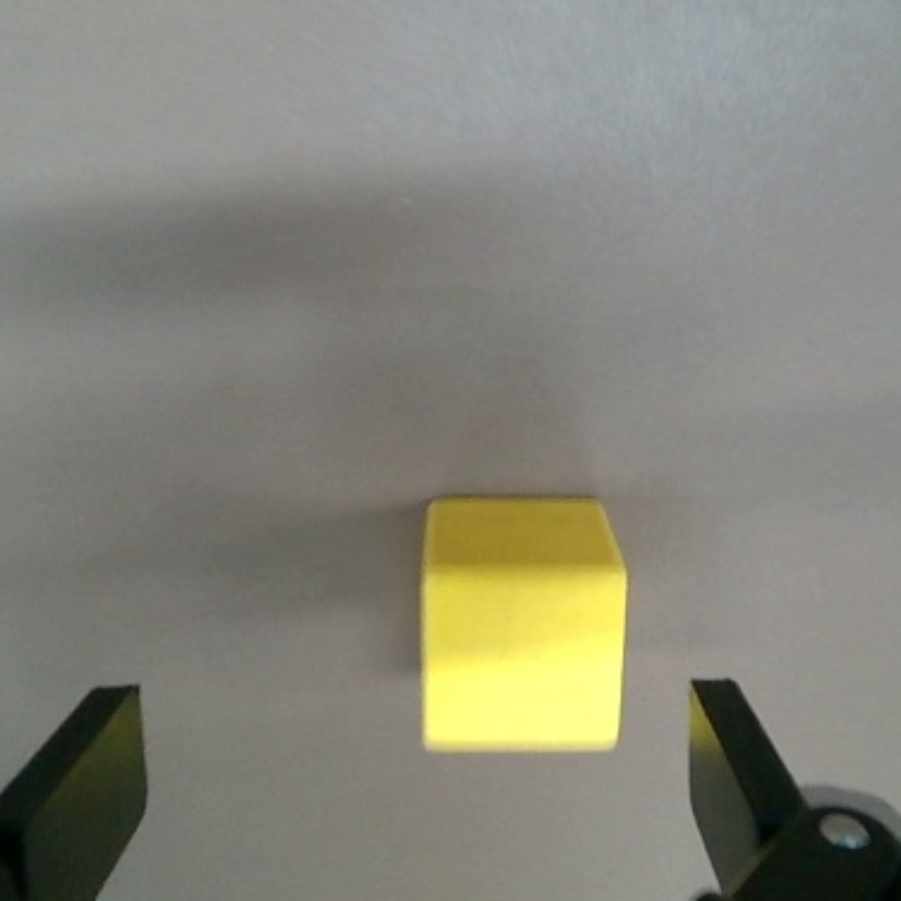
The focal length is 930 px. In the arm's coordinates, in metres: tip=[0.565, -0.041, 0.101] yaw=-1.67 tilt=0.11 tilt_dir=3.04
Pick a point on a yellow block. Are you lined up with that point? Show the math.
Yellow block: at (523, 597)
Spot straight below the gripper: (437, 481)
Offset right in the image ≈ 0.022 m
Offset up in the image ≈ -0.013 m
Image right, in the arm's axes = (cos(yaw), sin(yaw)) = (cos(-1.67), sin(-1.67)) = (-0.099, -0.995)
Image up, in the arm's axes = (-sin(yaw), cos(yaw)) = (0.995, -0.099)
Move = offset right × image right + offset up × image up = 0.022 × (-0.099, -0.995) + (-0.013) × (0.995, -0.099) = (-0.015, -0.021) m
Target = tip + move = (0.565, -0.041) + (-0.015, -0.021) = (0.550, -0.062) m
Distance to move = √((-0.015)² + (-0.021)²) = 0.026 m
Lined up (within 0.02 m)? 0.026 ≥ 0.02, so no
